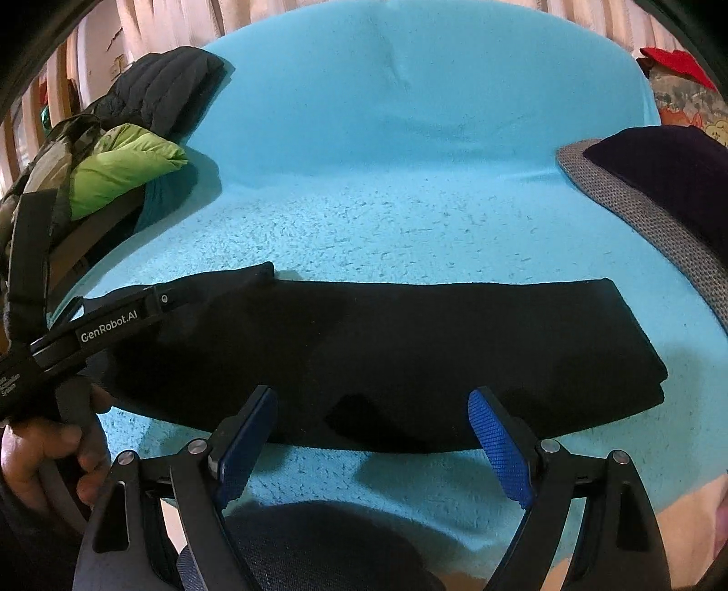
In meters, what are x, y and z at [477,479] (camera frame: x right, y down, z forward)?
(0.063, 0.101, 0.139)

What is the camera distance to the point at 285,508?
133mm

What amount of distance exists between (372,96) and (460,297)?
0.490 m

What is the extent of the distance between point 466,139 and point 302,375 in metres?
0.552

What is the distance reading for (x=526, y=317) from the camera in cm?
20.3

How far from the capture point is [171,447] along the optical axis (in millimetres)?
157

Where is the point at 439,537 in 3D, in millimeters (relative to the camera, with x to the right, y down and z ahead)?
(38, 128, 118)

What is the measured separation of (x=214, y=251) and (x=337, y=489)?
14.05 inches

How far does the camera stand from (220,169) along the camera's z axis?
568mm

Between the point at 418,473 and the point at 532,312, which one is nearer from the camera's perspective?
the point at 418,473

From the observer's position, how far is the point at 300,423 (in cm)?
17.1

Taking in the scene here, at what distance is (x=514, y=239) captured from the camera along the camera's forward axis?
0.985 ft

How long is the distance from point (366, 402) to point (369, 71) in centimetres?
59.8

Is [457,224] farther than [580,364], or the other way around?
[457,224]

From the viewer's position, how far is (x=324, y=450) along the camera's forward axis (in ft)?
0.539

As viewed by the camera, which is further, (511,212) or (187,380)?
(511,212)

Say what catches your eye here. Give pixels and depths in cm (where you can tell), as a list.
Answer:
- turquoise fleece blanket (386, 204): 38.9 cm
- dark purple cushion (669, 182)
- black pants (386, 354): 19.5 cm

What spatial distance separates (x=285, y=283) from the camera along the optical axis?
0.250 m
